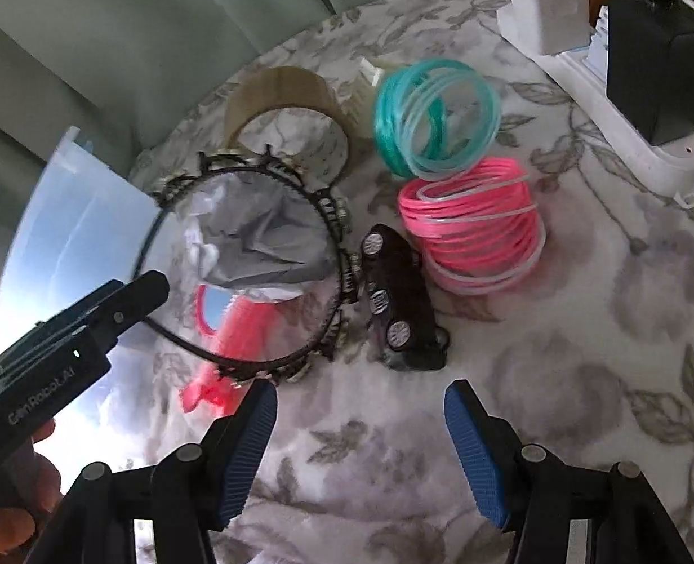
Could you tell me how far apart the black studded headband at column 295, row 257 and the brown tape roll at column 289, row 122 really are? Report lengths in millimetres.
Around 192 millimetres, point to point.
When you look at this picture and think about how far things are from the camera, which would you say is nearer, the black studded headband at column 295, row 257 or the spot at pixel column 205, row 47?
Going with the black studded headband at column 295, row 257.
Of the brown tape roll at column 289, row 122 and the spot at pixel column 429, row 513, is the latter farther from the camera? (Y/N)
N
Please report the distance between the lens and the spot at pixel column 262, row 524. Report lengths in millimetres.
Depth: 142 millimetres.
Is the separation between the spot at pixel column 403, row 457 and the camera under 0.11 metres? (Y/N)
N
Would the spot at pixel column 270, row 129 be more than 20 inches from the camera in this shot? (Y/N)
N
